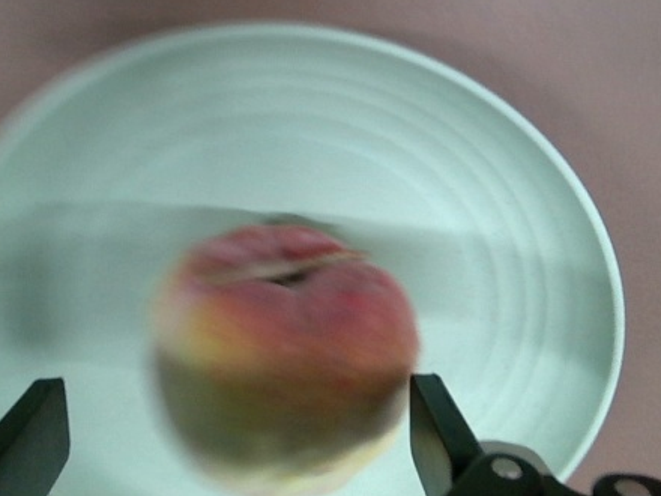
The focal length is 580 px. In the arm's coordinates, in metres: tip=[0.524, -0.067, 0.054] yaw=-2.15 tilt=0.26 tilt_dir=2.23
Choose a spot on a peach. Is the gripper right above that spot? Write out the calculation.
Peach: pixel (286, 338)
Where the gripper would land: (240, 391)
Offset right in the image ≈ 0.013 m
Offset up in the image ≈ 0.020 m
Image right, in the arm's axes = (cos(yaw), sin(yaw)) = (cos(-2.15), sin(-2.15)) = (-0.547, -0.837)
Image up, in the arm's axes = (-sin(yaw), cos(yaw)) = (0.837, -0.547)
Move = offset right · image right + offset up · image up = 0.013 · (-0.547, -0.837) + 0.020 · (0.837, -0.547) = (0.010, -0.022) m
New position = tip + move = (0.524, -0.067) + (0.010, -0.022) = (0.534, -0.089) m
Distance to move = √(0.010² + (-0.022)²) = 0.024 m
Lined up (within 0.02 m)? 0.024 ≥ 0.02, so no
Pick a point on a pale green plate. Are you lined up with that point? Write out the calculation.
Pale green plate: pixel (190, 128)
Where the gripper would land: (240, 391)
Offset right in the image ≈ -0.022 m
Offset up in the image ≈ 0.062 m
Image right, in the arm's axes = (cos(yaw), sin(yaw)) = (cos(-2.15), sin(-2.15)) = (-0.547, -0.837)
Image up, in the arm's axes = (-sin(yaw), cos(yaw)) = (0.837, -0.547)
Move = offset right · image right + offset up · image up = -0.022 · (-0.547, -0.837) + 0.062 · (0.837, -0.547) = (0.064, -0.015) m
New position = tip + move = (0.524, -0.067) + (0.064, -0.015) = (0.588, -0.082) m
Distance to move = √(0.064² + (-0.015)²) = 0.066 m
Lined up (within 0.02 m)? 0.066 ≥ 0.02, so no
